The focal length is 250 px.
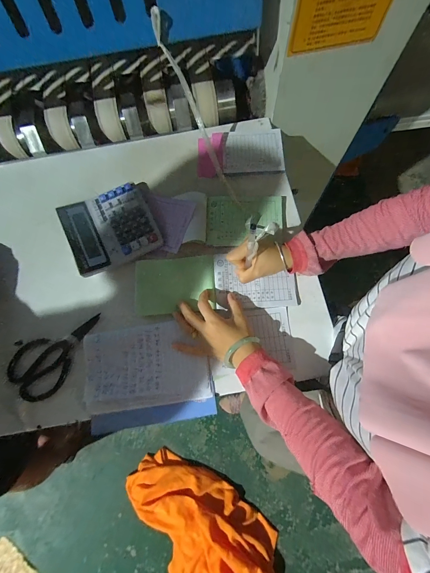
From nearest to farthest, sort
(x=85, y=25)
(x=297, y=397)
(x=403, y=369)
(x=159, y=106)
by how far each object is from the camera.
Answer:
(x=403, y=369), (x=297, y=397), (x=85, y=25), (x=159, y=106)

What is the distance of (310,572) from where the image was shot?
99.4 cm

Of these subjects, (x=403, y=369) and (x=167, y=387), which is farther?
(x=167, y=387)

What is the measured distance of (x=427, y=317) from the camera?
197mm

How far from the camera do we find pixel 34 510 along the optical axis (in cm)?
106.4

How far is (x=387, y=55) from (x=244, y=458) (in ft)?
4.557

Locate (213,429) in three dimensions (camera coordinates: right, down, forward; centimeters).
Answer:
(-0.6, 66.9, 116.1)

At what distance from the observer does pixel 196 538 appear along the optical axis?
1.002 metres

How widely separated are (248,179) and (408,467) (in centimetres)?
48.9

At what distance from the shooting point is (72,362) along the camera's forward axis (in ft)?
1.416

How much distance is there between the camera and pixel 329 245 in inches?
15.69

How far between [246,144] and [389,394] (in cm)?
51.4

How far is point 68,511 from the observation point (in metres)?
1.062

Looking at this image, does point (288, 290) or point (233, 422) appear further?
point (233, 422)

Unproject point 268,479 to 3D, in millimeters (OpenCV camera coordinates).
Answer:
(237, 851, 1091)

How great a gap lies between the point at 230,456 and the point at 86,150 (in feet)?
4.123

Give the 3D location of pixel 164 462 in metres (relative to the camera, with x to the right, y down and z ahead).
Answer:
(-0.225, 0.781, 1.096)

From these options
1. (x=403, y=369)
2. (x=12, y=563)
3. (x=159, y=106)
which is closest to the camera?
(x=403, y=369)

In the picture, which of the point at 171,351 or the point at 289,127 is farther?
the point at 289,127

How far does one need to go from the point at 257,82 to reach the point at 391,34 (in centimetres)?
24.3

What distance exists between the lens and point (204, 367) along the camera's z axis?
421mm

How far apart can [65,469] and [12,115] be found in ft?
4.557

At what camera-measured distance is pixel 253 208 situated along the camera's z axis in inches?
19.14
